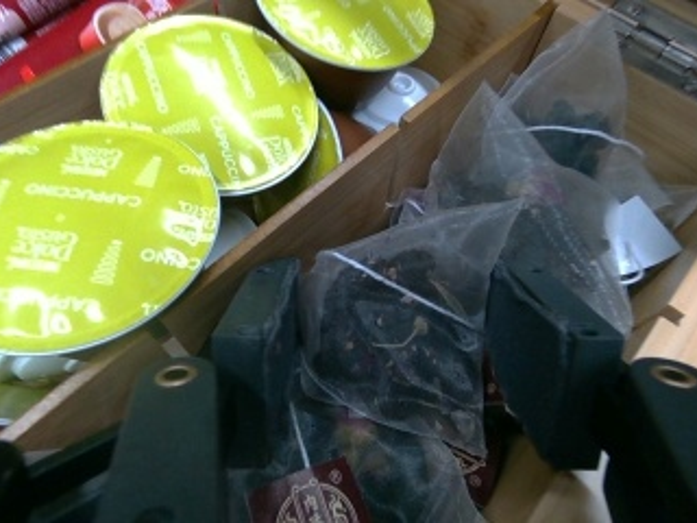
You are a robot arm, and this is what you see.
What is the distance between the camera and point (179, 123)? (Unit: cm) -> Point (179, 123) sits about 11.4 centimetres away.
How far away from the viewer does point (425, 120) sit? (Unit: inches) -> 4.6 inches.
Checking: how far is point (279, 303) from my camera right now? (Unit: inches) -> 2.9 inches, roughly.
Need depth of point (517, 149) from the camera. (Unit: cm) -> Maybe 10.0 centimetres.
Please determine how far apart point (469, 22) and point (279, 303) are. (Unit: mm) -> Best guess: 128 millimetres.
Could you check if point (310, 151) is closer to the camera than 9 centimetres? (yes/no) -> No
